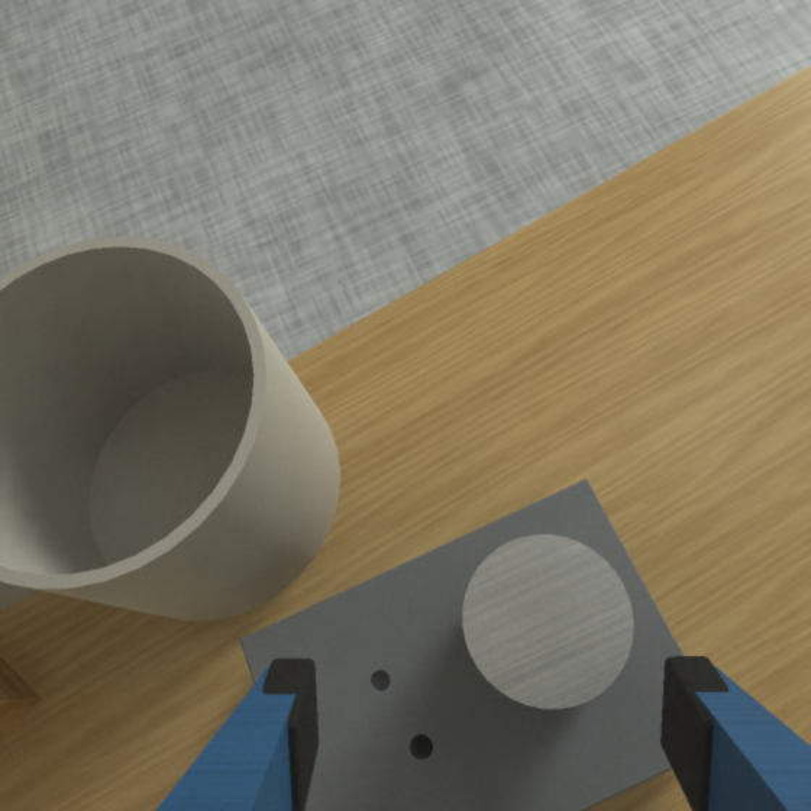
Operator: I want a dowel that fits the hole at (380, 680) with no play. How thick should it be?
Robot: ~0.005 meters
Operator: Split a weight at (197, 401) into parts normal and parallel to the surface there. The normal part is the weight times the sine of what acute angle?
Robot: ~90 deg
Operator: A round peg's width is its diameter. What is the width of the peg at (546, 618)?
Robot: ~0.035 meters
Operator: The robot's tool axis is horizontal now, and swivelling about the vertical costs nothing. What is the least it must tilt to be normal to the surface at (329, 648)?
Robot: ~90 deg
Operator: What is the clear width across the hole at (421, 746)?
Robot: ~0.006 meters
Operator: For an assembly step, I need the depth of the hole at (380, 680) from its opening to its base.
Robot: ~0.004 meters
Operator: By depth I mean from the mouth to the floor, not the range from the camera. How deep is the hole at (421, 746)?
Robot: ~0.011 meters
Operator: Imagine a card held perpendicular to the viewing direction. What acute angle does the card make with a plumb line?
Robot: ~68 deg
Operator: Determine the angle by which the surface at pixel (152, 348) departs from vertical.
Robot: ~0 deg
